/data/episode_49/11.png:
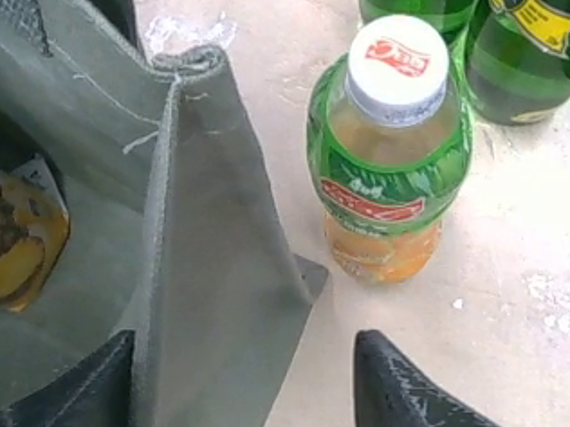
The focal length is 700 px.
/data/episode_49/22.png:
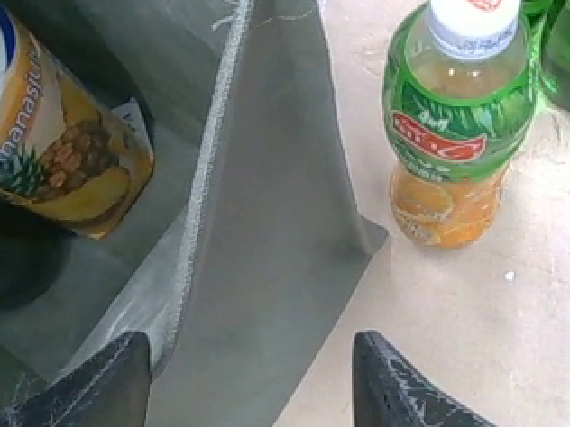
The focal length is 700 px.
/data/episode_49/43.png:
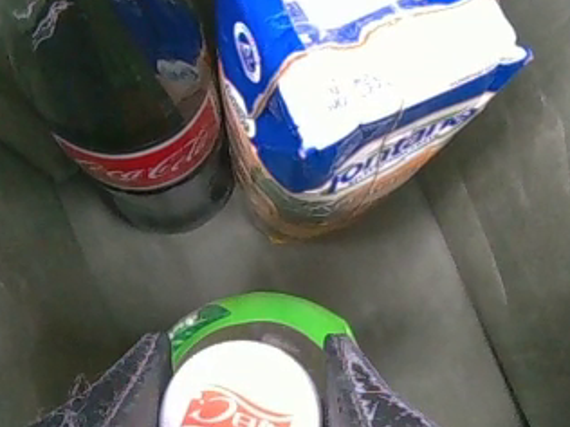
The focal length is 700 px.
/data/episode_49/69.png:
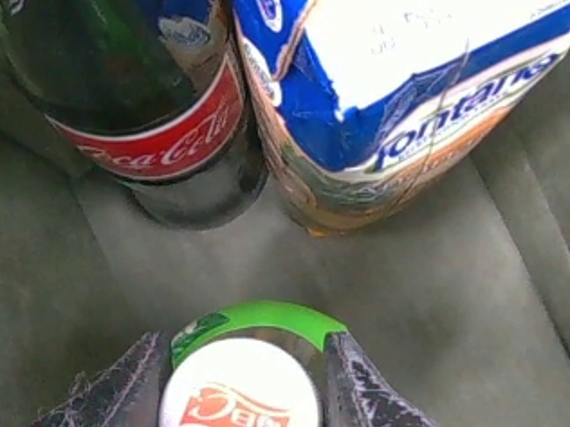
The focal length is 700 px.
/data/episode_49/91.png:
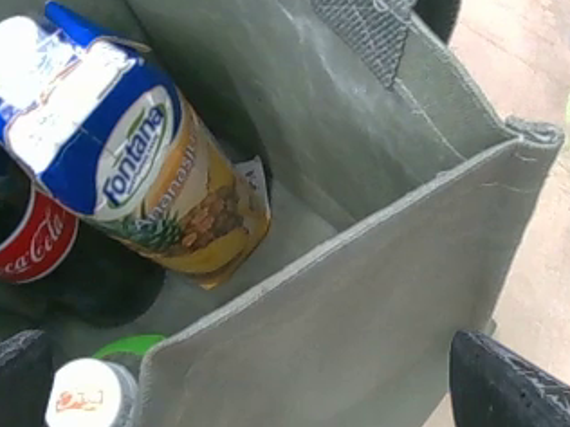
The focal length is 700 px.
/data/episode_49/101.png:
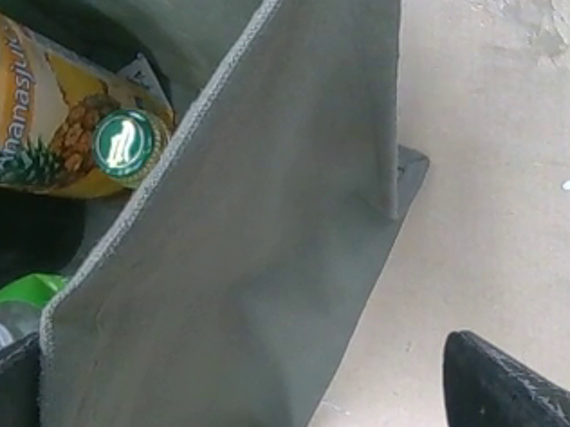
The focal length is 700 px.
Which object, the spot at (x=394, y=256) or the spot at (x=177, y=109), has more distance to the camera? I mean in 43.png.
The spot at (x=394, y=256).
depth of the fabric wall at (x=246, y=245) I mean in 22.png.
Approximately 26.0 cm.
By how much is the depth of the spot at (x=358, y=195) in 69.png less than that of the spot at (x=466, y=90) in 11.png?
20.6 cm.
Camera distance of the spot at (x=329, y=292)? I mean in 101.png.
Approximately 34.8 cm.
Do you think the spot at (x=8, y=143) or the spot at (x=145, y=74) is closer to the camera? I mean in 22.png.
The spot at (x=8, y=143).
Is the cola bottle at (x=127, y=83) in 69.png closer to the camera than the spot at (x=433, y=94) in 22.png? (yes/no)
Yes.
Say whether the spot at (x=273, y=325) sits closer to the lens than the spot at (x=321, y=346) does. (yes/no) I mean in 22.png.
Yes.
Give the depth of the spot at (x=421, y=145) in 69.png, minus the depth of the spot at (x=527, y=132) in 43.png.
-9.3 cm.
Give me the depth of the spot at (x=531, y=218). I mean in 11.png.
Approximately 40.9 cm.
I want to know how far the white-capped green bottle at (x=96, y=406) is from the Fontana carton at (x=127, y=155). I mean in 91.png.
Approximately 11.2 cm.
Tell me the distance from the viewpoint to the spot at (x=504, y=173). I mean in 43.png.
Approximately 30.4 cm.
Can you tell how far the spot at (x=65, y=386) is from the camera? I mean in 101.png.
Approximately 13.5 cm.
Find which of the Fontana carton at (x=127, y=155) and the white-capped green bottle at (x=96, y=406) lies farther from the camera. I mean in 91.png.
The Fontana carton.
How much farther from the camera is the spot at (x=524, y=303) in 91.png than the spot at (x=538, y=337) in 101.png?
5.8 cm.
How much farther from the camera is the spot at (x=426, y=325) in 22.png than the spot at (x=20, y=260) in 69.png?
20.0 cm.
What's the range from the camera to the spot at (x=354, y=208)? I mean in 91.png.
Approximately 39.9 cm.
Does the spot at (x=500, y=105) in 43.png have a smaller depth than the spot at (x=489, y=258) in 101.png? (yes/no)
Yes.
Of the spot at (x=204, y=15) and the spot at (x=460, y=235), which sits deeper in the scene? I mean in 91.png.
The spot at (x=204, y=15).
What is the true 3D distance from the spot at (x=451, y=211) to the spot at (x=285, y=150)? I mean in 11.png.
Approximately 10.8 cm.
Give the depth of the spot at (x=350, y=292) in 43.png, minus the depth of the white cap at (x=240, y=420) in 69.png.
27.4 cm.
